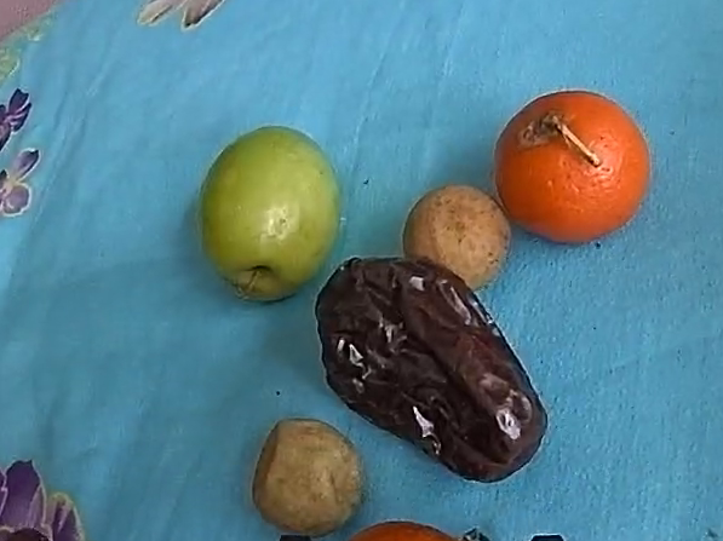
A caption banner slides in from one edge of the photo. From which edge, bottom or top, must it come to cover the green fruit @ column 271, row 199 before the small tan fruit @ column 305, row 472?
1) top
2) bottom
Answer: 1)
If the image were rotated 180 degrees in its own plane, which side of the tangerine @ column 574, row 160 would the green fruit @ column 271, row 199 be on, left or right?
1) right
2) left
Answer: 1)
After rotating the frame by 180°, which direction from the tangerine @ column 574, row 160, left or right, would you look to find the small tan fruit @ column 305, row 472?
1) left
2) right
Answer: 2)
A horizontal line sweeps down the photo from the top edge. Which of the green fruit @ column 271, row 199 or the small tan fruit @ column 305, row 472 does it touch first?
1) the small tan fruit
2) the green fruit
Answer: 2)
